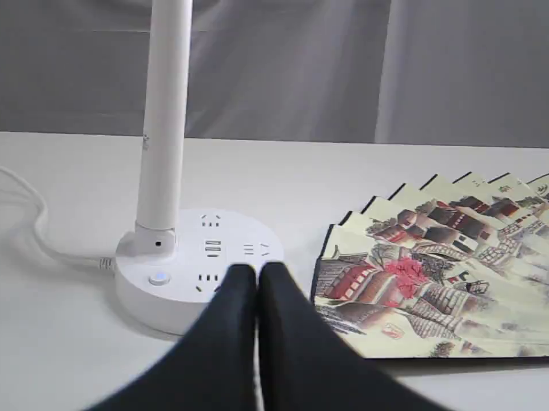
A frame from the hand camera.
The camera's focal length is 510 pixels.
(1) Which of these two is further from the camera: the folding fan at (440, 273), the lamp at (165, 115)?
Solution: the folding fan
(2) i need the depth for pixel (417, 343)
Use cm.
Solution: 40.0 cm
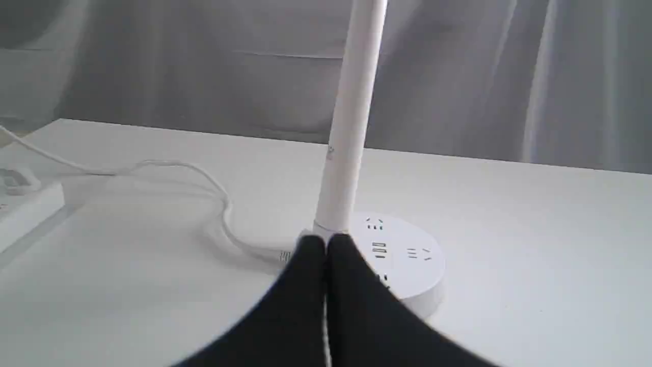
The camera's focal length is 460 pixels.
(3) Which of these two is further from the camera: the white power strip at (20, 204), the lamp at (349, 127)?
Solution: the white power strip
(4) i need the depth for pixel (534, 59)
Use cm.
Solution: 122.7 cm
